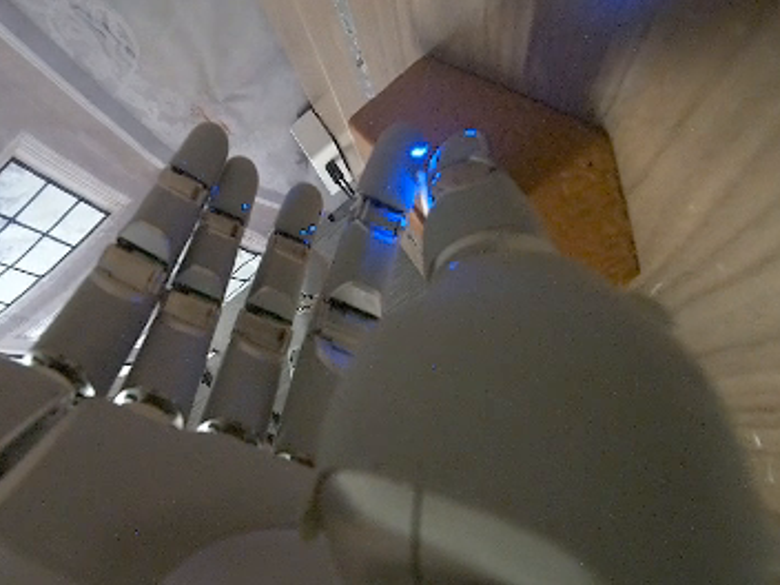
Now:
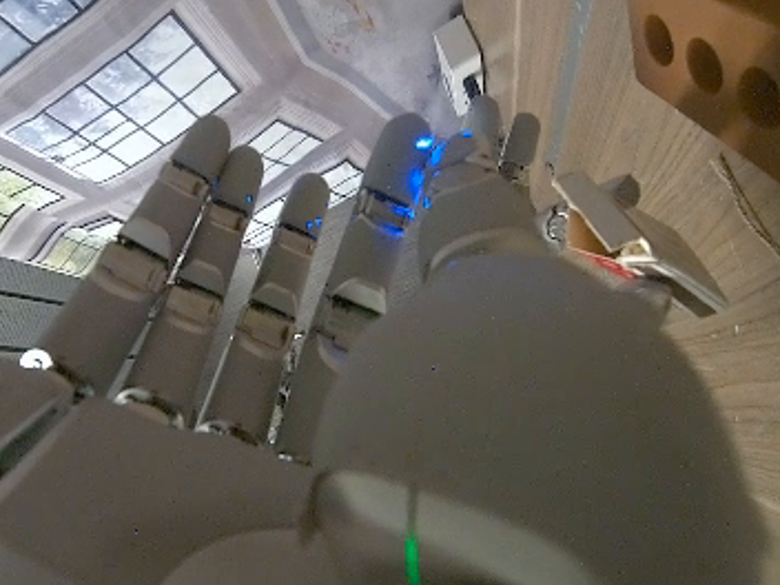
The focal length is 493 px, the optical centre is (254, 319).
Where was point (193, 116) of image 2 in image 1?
[66, 245]
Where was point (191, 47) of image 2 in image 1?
[44, 186]
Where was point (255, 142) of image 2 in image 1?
hidden
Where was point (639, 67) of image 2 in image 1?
hidden
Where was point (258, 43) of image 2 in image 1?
[115, 168]
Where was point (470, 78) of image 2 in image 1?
[331, 163]
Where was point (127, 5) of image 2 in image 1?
out of view
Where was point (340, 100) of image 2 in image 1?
hidden
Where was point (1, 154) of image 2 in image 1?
out of view
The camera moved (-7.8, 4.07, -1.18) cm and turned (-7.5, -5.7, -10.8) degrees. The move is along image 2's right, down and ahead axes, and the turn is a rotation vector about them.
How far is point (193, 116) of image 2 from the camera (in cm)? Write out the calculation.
Same point in image 1: (66, 245)
Lens distortion: small, but non-square pixels can throw off triangulation
Estimated depth ~ 70.6 cm
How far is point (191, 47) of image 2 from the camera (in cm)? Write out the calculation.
Same point in image 1: (44, 186)
Lens distortion: small, but non-square pixels can throw off triangulation
Estimated depth ~ 59.7 cm
